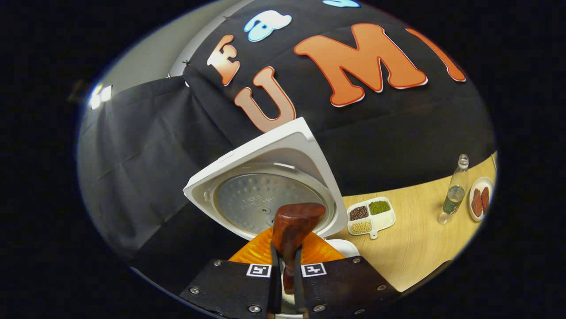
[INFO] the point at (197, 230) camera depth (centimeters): 67.1
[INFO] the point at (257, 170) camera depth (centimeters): 15.6
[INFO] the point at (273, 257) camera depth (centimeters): 7.9
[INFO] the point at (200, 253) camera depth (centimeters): 60.1
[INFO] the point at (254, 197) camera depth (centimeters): 18.5
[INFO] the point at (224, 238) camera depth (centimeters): 78.1
